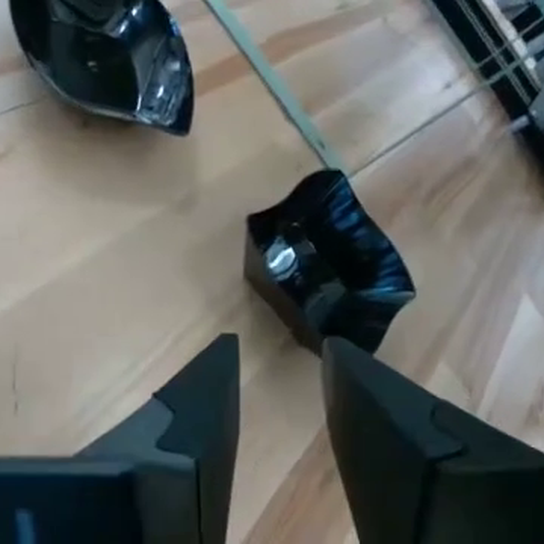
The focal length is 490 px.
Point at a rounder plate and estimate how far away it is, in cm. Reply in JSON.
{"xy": [103, 62], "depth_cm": 22.9}
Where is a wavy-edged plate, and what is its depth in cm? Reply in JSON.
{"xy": [331, 280], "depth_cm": 28.0}
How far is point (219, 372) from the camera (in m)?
0.084
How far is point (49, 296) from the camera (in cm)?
19.4
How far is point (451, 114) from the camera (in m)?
0.448
